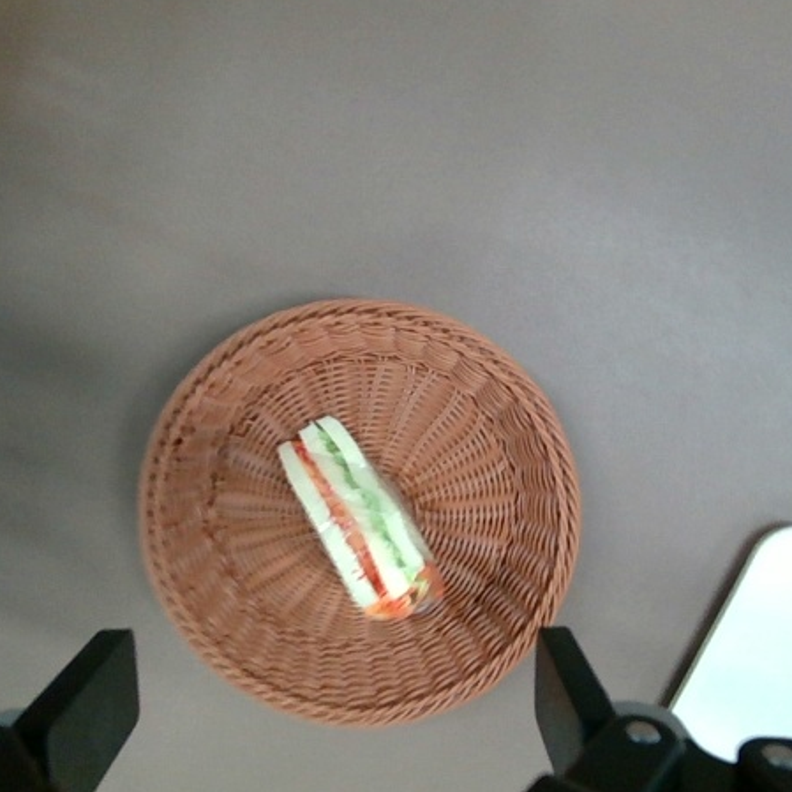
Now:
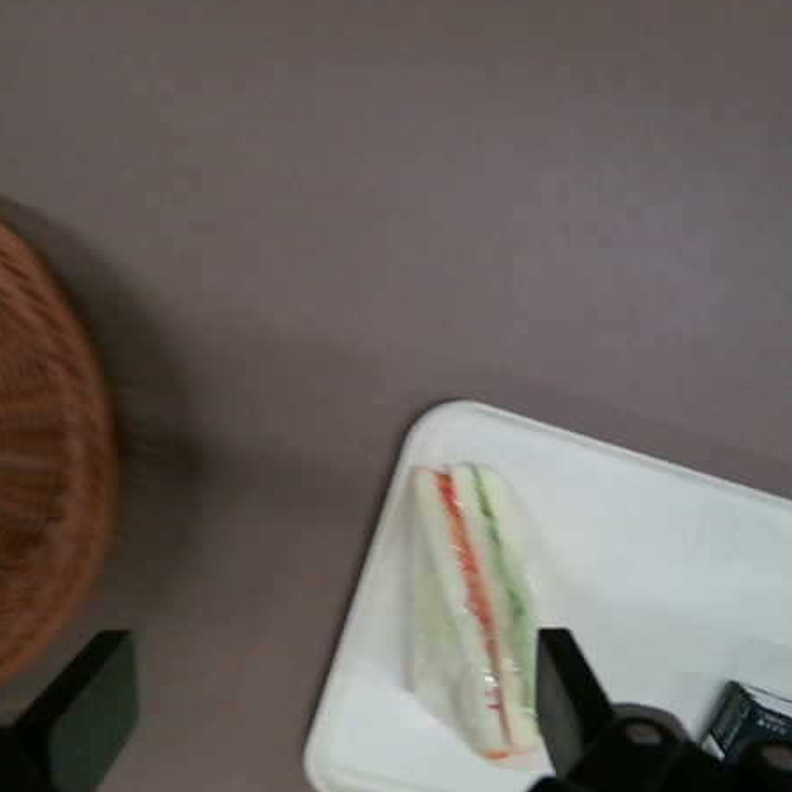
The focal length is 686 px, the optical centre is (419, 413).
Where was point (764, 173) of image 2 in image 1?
out of view
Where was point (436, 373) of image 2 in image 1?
[779, 503]
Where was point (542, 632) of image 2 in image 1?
on the gripper
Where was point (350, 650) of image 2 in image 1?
[679, 703]
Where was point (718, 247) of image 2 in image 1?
out of view
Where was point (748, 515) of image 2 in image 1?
out of view
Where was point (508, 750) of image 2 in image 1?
out of view
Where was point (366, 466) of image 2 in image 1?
[715, 566]
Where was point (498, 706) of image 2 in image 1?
out of view
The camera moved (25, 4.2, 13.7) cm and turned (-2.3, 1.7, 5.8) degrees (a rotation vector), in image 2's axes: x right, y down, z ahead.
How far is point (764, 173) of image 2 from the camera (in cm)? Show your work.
Match in image 1: out of view, so can't triangulate
Estimated depth ≈ 37.1 cm
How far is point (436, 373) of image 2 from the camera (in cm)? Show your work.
Match in image 1: (779, 503)
Lens distortion: small
With the camera's turn undone = (779, 503) rotated by (2.3, -1.7, -5.8) degrees = (758, 439)
Disparity in x = 758 - 436 = 322 px
Pixels from centre = 758 - 419 = 339 px
Depth = (focal length · move right - pixels from centre · move ahead) / disparity = (686 · 25 - 339 · 13.7) / 322 = (17150 - 4644.3) / 322 = 12505.7 / 322 = 38.8 cm
